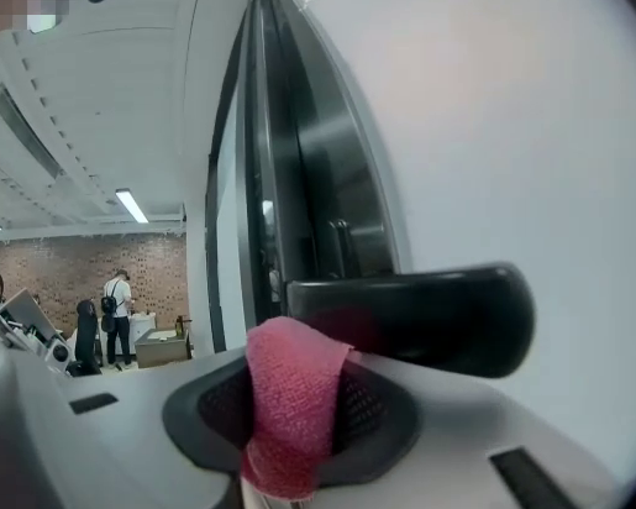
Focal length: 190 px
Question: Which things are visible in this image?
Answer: A pink cloth, a black handle-like part, a dark glossy panel, a pale wall, a ceiling light, a brick wall and a person with a black bag are visible.

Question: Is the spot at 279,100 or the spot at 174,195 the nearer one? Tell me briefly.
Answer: The spot at 279,100 is nearer the lens.

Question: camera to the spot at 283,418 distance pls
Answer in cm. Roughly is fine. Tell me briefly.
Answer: Depth: 7 cm.

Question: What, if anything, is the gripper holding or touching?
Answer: A pink cloth.

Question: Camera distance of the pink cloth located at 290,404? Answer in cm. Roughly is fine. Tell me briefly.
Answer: Roughly 7 cm.

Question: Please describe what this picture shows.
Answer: A wide-angle view from a gripper shows a pink cloth at the gripper beside a black handle-like part on a pale surface, with a person standing near a brick wall in the background.

